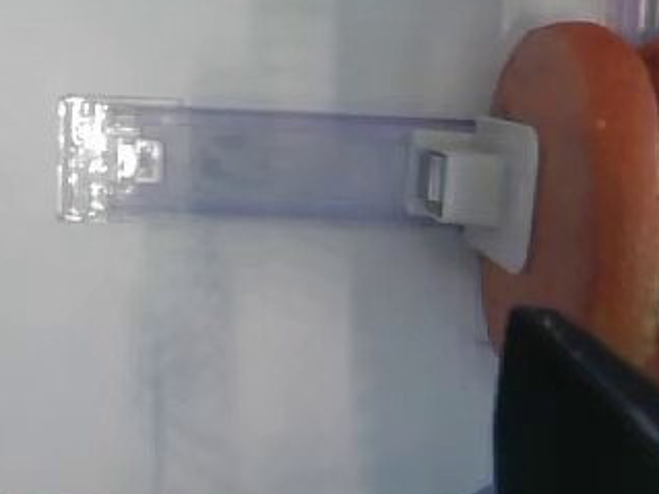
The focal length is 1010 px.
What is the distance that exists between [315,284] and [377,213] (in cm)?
2.9

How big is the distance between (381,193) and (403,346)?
4.9 cm

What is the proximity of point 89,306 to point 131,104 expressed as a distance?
0.064 m

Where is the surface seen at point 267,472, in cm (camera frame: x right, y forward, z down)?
(-2.0, 33.2, 7.0)

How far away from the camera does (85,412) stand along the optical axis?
321 mm

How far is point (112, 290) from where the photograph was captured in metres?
0.313

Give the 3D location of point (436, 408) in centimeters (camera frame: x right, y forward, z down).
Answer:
(3.3, 33.5, 5.0)

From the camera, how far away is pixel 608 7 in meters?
0.314

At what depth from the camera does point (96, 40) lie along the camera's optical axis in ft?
0.973

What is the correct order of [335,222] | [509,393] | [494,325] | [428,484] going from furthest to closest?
1. [428,484]
2. [335,222]
3. [494,325]
4. [509,393]

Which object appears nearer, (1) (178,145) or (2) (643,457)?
(2) (643,457)

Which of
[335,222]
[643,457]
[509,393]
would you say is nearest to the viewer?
[643,457]

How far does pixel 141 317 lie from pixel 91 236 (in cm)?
3.0

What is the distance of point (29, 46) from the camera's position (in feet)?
0.966

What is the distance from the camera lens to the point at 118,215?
309 mm

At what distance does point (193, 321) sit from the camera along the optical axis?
12.55 inches

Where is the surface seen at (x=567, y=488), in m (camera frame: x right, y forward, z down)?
(0.023, 0.105, 0.023)

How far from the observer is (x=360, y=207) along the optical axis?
1.039ft

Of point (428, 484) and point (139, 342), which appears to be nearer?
point (139, 342)

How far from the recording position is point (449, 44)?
1.019ft

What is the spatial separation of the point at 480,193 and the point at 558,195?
1.28 inches

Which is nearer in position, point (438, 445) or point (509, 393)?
point (509, 393)

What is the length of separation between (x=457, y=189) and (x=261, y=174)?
0.066 metres
